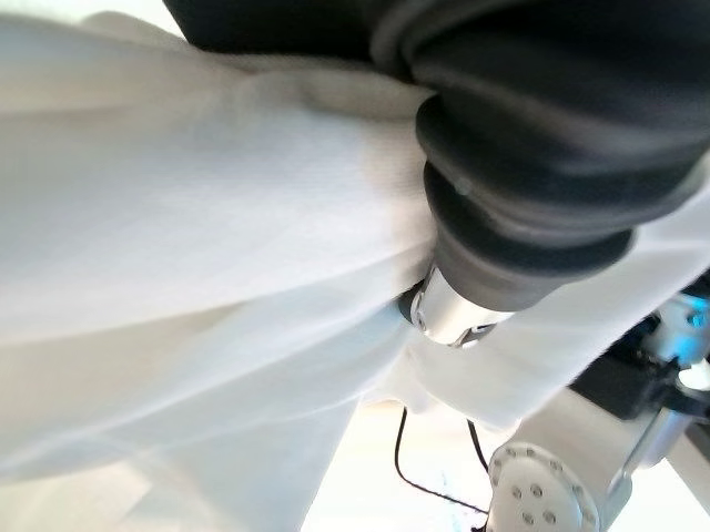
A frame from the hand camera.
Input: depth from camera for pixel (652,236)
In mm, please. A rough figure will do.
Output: About 100mm from the camera.
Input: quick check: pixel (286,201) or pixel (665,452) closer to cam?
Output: Should be pixel (286,201).
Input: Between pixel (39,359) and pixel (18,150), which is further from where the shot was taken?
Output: Farther: pixel (39,359)
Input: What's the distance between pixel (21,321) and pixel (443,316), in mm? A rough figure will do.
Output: Just about 89mm.
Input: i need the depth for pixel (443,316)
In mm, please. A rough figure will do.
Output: 84mm.
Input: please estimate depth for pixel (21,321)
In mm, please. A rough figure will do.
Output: 69mm from the camera.
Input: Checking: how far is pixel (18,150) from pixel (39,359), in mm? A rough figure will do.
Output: Close to 56mm.
